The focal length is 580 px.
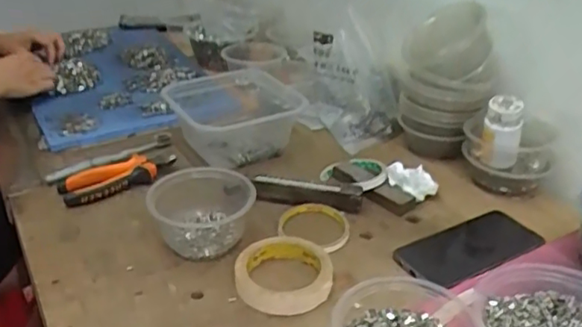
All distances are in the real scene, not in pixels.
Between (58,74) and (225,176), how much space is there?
46.9cm

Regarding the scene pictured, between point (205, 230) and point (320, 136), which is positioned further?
point (320, 136)

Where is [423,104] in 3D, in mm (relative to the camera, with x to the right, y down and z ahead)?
(176, -79, 772)

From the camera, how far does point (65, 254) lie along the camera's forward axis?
634 millimetres

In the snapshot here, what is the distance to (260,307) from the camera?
560 millimetres

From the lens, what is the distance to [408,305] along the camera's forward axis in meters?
0.501

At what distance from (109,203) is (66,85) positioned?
388 mm

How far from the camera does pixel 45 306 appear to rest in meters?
0.559

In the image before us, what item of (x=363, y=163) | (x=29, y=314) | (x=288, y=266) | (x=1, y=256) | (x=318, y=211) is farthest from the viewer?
(x=29, y=314)

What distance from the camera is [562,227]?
70.7 centimetres

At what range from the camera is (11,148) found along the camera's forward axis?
31.99 inches

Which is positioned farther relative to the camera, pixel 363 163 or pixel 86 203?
pixel 363 163

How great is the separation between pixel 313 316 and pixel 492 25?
43.2 cm

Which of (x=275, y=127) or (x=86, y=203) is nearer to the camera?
(x=86, y=203)

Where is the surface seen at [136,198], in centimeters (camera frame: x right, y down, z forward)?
(-18.7, 4.3, 70.4)

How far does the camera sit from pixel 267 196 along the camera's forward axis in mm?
705

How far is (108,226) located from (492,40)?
52.3 centimetres

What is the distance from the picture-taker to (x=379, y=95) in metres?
0.875

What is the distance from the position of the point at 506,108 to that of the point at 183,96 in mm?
445

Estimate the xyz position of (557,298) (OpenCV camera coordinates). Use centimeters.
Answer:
(23.4, 11.9, 51.1)

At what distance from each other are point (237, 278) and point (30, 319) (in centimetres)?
73.5

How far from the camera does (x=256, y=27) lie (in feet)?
3.786

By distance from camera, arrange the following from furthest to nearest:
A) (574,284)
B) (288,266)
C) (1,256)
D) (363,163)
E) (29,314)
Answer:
(29,314), (1,256), (363,163), (288,266), (574,284)
